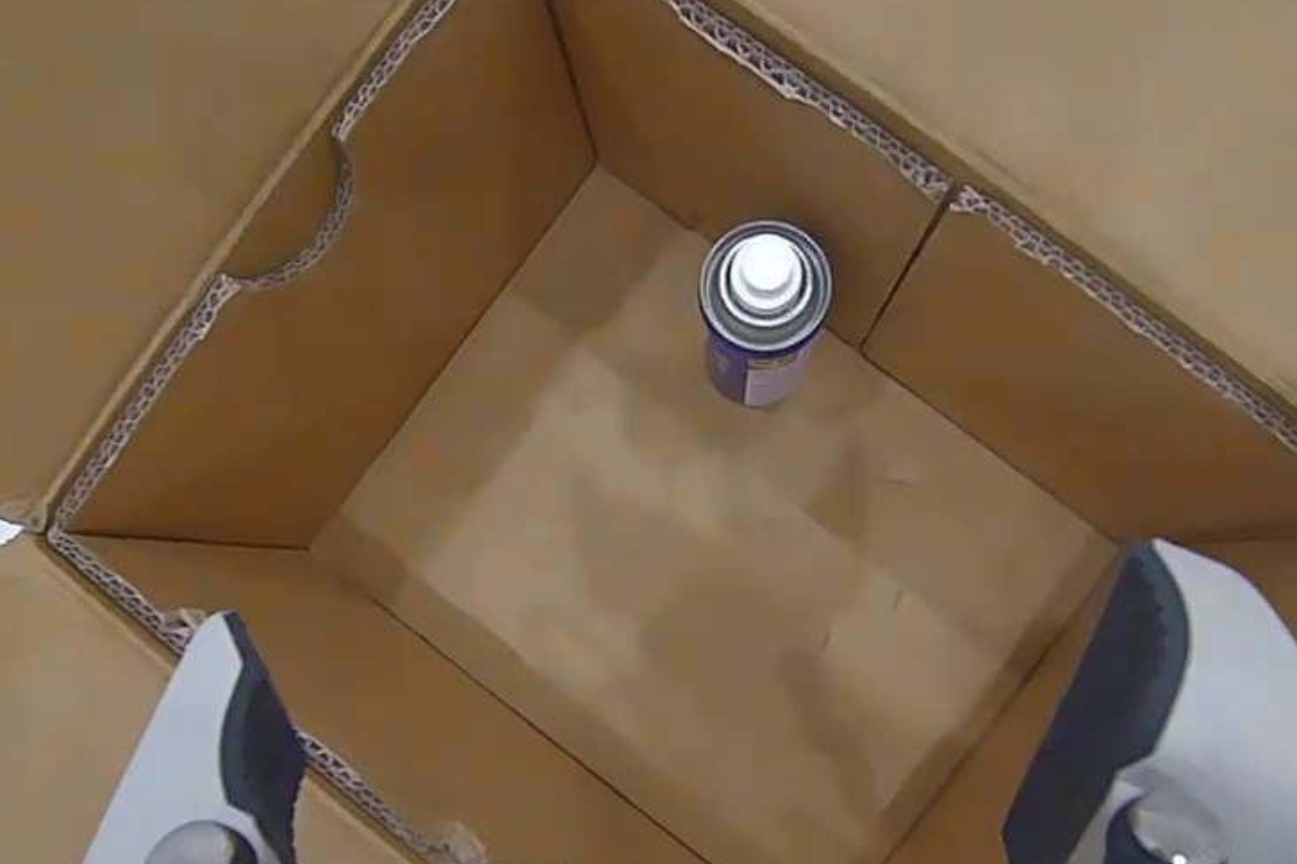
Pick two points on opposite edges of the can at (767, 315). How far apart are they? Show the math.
Physical span ≈ 4.3 cm
Opposite edges: (698, 297), (822, 330)
Span in pixels = √((822 − 698)² + (330 − 297)²) = 128 px
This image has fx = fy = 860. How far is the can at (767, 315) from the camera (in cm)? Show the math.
Distance = focal length × physical span / span in pixels = 860 × 4.3 / 128 = 28.9 cm
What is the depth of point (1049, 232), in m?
0.219
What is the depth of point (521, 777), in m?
0.314
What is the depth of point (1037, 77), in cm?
20.7
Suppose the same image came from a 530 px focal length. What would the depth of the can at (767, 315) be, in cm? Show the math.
Distance = focal length × physical span / span in pixels = 530 × 4.3 / 128 = 17.8 cm
